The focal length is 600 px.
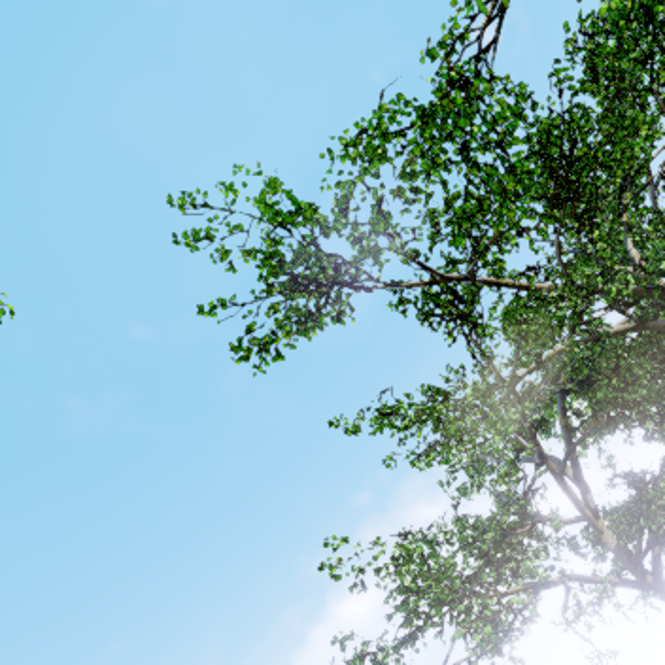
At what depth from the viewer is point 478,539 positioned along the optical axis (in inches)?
770

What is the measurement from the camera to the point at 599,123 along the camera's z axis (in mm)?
15951

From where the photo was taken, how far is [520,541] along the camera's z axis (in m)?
21.4

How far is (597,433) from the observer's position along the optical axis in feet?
67.6

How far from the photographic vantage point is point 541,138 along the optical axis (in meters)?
16.9

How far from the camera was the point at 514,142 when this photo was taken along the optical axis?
1016 cm

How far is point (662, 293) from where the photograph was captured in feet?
54.8

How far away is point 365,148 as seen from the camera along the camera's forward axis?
10.5m

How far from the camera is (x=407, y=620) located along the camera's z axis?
51.5 feet
